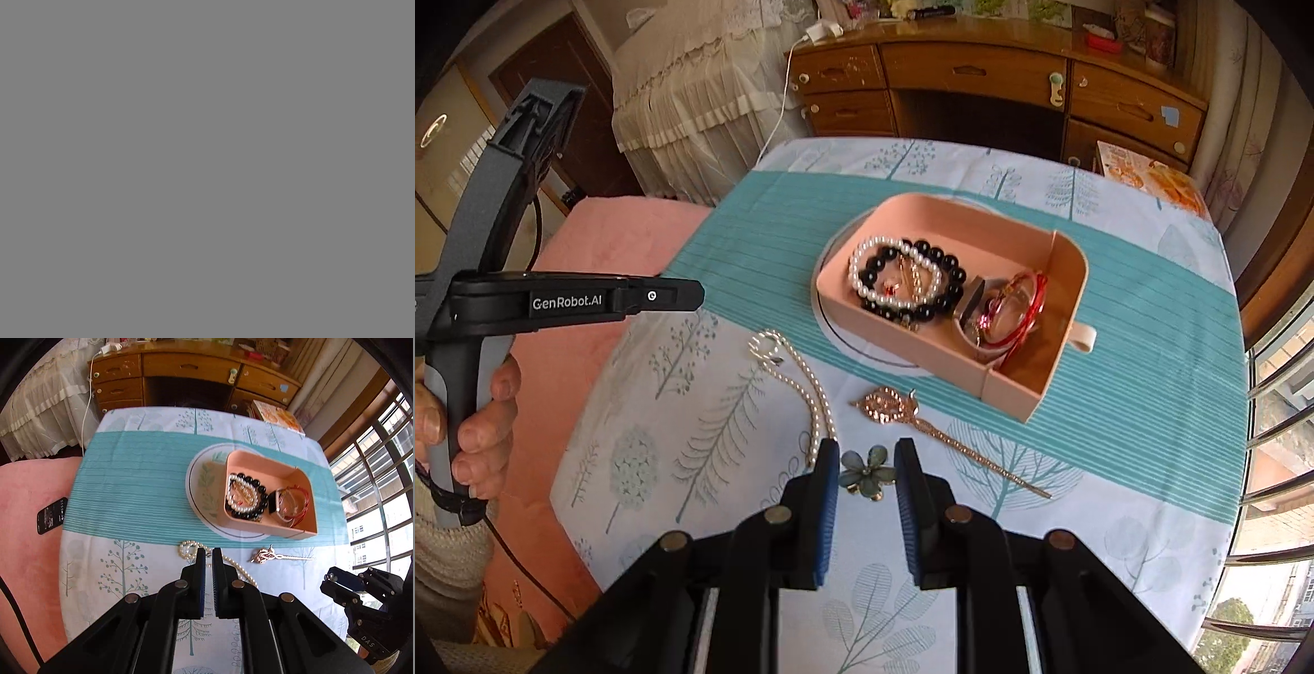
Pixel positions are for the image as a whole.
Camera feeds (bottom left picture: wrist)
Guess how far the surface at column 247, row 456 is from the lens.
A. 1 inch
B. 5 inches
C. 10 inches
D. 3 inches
C.

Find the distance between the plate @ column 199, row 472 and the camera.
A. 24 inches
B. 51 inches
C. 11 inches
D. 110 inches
C.

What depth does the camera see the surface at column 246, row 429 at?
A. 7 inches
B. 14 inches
B.

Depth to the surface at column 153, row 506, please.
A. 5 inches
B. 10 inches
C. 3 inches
B.

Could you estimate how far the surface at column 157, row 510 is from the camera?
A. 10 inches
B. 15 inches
A.

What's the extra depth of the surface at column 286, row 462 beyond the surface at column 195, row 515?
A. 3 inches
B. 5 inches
A.

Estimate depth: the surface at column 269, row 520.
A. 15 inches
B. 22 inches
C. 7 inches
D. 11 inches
D.

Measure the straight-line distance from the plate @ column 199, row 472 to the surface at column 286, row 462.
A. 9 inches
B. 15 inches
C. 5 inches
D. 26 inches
A.

